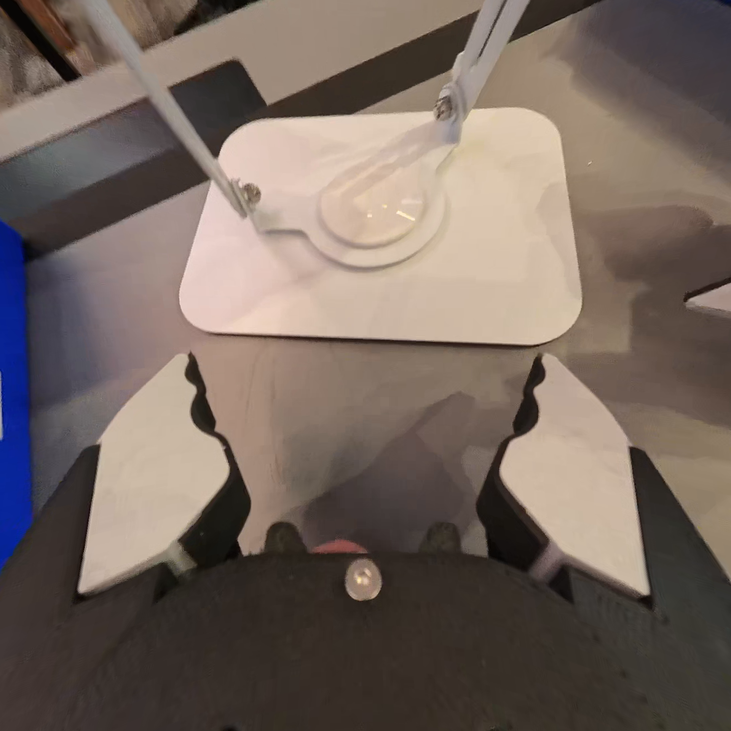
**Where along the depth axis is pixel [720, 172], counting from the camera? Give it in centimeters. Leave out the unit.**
18

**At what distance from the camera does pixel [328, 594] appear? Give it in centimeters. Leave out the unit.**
5

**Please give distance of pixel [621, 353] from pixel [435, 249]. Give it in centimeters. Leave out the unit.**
11

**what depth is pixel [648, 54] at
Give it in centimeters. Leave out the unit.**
21

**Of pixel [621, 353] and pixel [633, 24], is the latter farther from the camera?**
Yes.

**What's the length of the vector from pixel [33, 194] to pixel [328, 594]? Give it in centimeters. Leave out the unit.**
35

